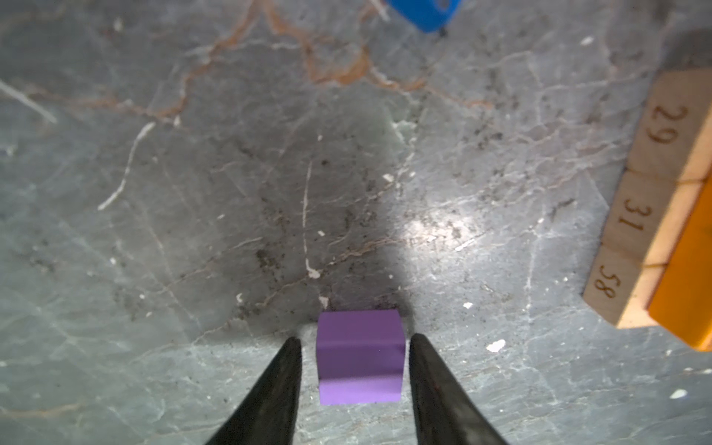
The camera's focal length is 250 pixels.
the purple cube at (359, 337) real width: 1.2 in.
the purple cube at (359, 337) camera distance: 3.3 in.
